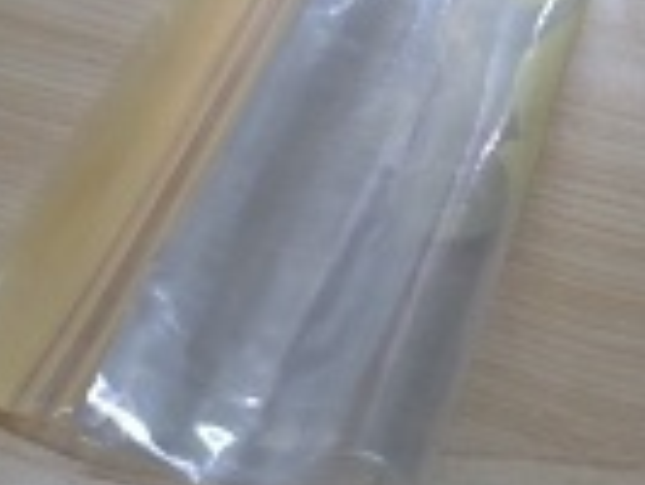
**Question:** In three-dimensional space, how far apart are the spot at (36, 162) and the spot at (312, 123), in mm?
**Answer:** 59 mm

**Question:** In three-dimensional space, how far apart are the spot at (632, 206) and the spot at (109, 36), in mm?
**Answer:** 120 mm

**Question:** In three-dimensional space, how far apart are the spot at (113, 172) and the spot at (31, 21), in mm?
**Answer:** 54 mm

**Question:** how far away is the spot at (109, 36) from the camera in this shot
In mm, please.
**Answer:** 240 mm

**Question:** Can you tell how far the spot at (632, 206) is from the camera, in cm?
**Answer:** 22 cm

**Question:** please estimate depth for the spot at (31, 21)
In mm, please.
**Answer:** 242 mm

